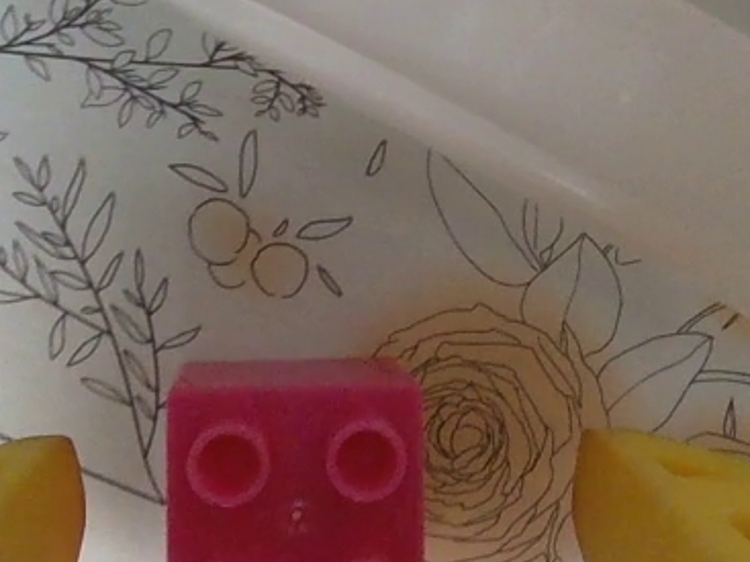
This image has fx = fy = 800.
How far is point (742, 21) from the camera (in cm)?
12.4
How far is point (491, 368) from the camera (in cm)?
11.9
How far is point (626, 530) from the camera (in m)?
0.080
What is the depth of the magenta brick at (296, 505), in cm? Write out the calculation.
True span ~ 3.1 cm
Opposite edges: (169, 506), (424, 504)
Span in the image = sqrt((424 - 169)**2 + (506 - 504)**2) = 255 px
Depth = focal length * true span / span in the image = 800 * 3.1 / 255 = 9.7 cm
